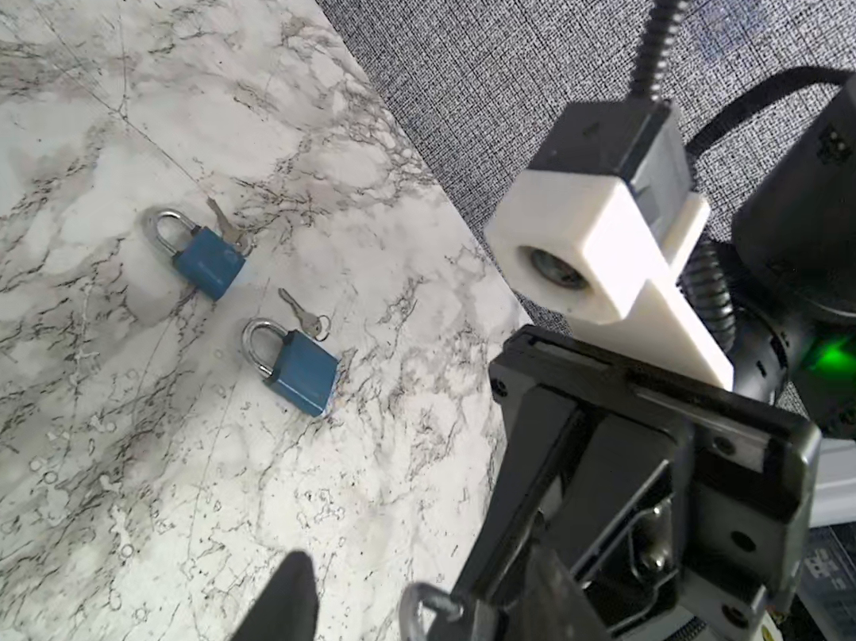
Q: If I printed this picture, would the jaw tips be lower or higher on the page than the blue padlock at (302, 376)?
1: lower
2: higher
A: 1
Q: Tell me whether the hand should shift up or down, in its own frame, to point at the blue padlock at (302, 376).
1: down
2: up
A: 1
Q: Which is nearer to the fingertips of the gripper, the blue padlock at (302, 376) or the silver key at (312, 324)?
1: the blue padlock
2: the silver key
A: 1
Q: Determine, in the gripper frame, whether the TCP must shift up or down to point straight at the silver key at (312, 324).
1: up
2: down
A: 2
